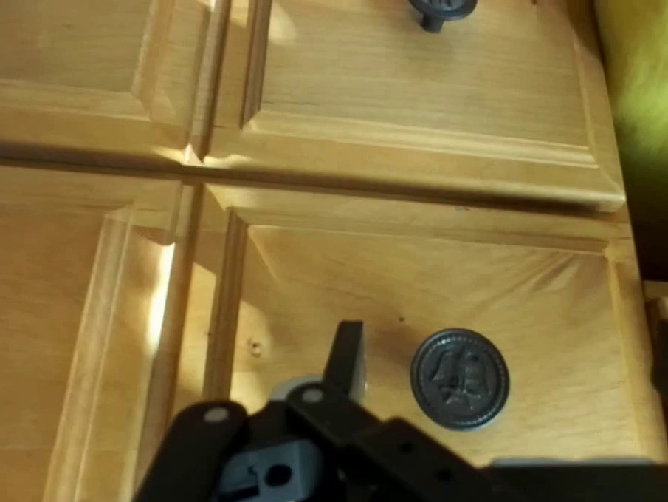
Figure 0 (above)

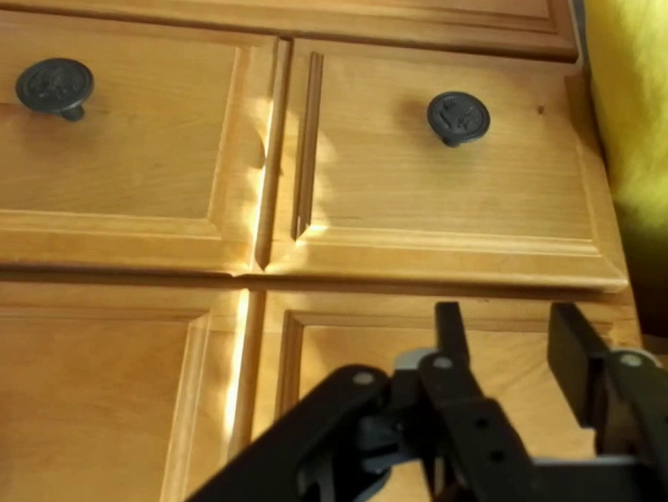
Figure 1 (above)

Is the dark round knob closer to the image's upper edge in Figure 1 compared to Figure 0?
Yes

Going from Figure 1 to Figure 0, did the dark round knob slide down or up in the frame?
Down

